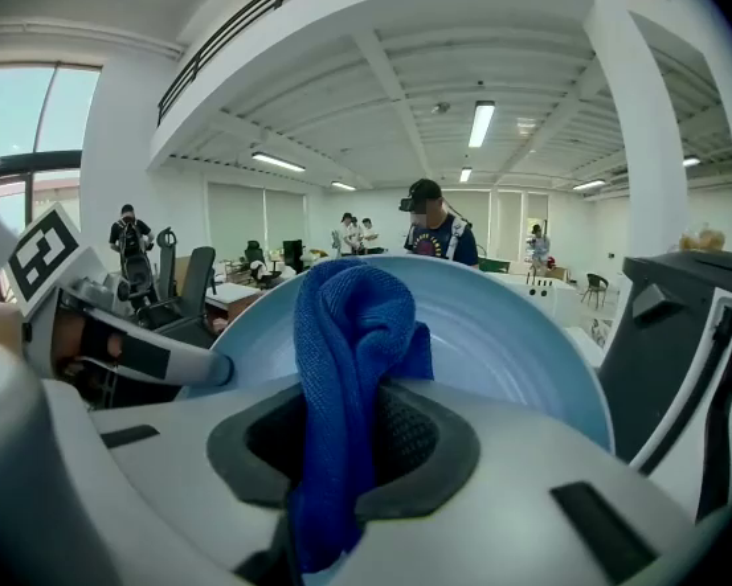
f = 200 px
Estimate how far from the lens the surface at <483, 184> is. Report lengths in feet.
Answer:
14.2
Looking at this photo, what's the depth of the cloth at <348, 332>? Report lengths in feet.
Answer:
0.3
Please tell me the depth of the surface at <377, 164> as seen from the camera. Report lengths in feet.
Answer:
13.0
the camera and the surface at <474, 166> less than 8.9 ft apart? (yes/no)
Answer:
no
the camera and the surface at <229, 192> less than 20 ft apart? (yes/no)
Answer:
yes
